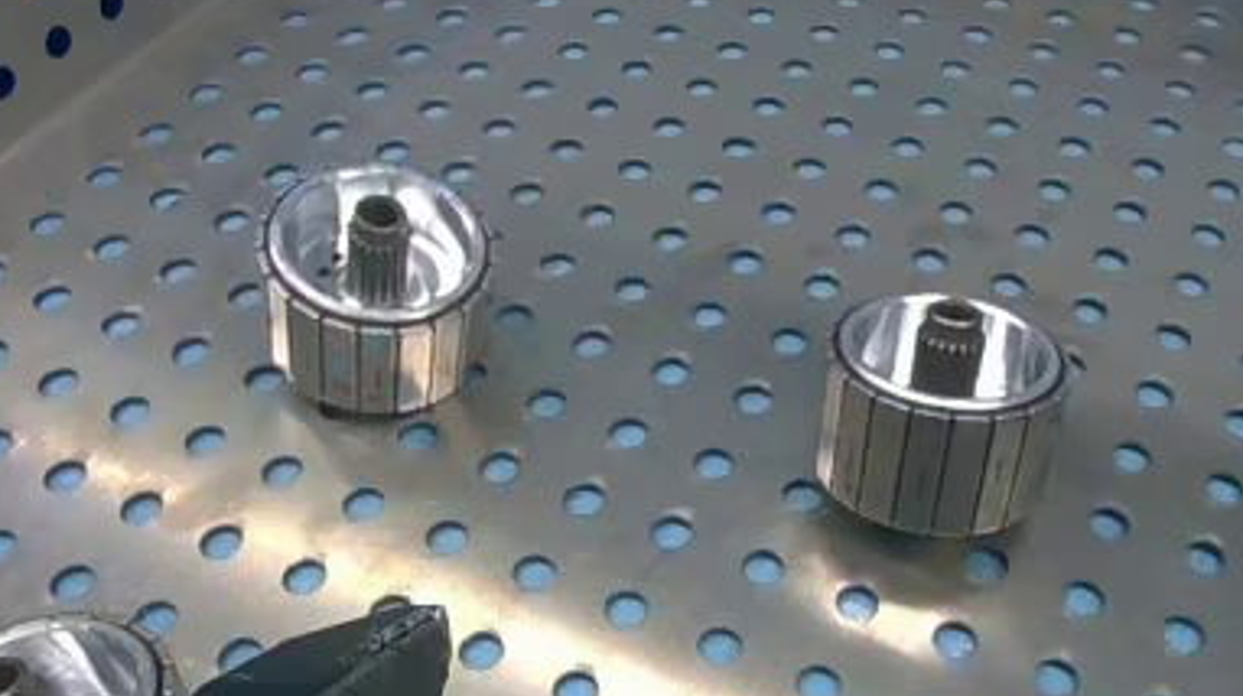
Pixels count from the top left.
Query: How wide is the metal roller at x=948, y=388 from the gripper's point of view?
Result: 35mm.
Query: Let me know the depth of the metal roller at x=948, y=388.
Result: 202mm.
